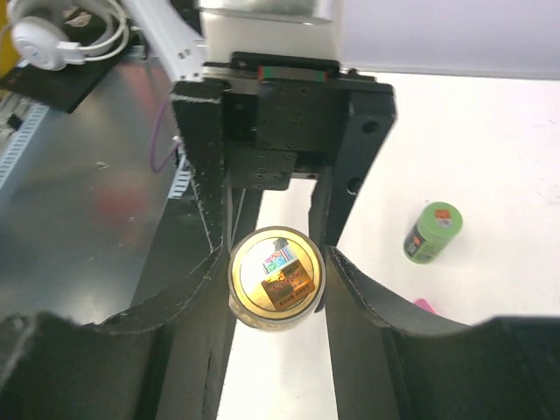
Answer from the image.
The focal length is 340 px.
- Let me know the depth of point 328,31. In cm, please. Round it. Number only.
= 14
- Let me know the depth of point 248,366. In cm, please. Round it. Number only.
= 46
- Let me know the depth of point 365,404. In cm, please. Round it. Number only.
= 7
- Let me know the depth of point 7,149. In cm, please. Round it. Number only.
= 68
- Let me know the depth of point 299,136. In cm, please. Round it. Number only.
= 18
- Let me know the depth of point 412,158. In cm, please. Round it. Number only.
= 59
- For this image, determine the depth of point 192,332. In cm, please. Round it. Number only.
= 7
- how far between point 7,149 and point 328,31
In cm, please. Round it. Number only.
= 79
